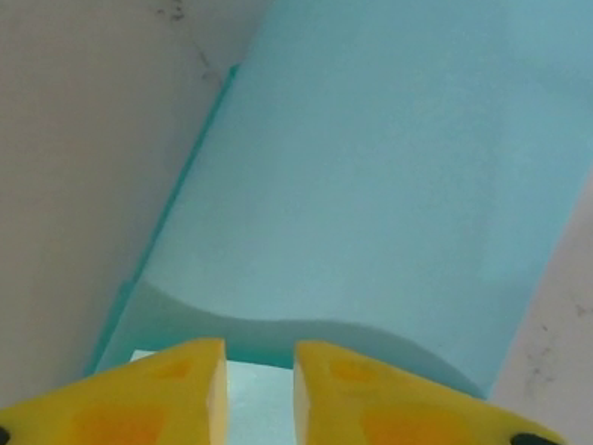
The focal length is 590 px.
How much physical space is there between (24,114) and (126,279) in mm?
34

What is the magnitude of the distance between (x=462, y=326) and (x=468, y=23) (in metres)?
0.068

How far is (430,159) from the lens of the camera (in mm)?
129

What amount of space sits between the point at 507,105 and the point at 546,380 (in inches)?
2.83

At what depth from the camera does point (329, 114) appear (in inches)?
4.60

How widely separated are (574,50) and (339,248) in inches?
2.87

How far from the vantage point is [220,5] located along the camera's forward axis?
104mm

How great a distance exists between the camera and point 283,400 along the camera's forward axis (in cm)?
12.6

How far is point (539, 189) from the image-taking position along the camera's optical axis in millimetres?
143

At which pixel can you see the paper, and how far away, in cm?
(424, 129), 12.7 cm

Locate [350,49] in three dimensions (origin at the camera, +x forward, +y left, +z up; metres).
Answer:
(0.116, -0.010, 0.034)

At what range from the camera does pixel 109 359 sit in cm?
10.9

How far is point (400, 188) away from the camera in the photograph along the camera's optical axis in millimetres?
127

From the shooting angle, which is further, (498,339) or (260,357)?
(498,339)

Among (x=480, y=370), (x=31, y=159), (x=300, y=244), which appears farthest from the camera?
(x=480, y=370)

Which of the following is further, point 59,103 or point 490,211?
point 490,211

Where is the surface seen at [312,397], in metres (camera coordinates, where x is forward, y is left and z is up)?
(0.074, -0.002, -0.021)

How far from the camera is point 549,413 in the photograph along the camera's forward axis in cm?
16.0
